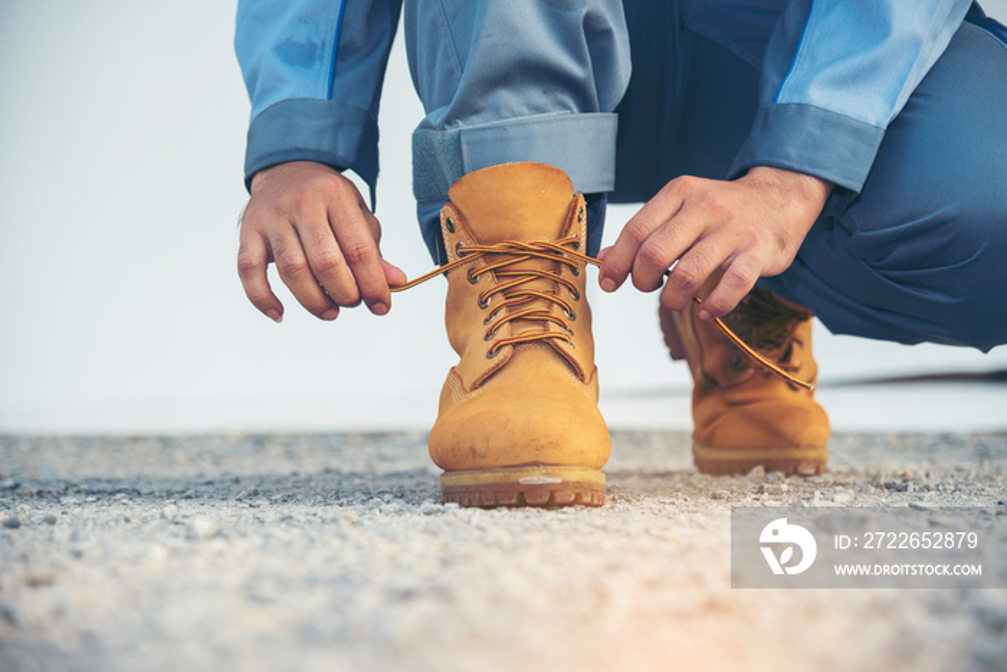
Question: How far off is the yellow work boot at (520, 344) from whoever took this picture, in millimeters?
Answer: 827 mm.

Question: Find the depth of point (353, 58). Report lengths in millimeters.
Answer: 941 mm.

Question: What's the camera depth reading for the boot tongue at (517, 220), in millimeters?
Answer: 827 mm.

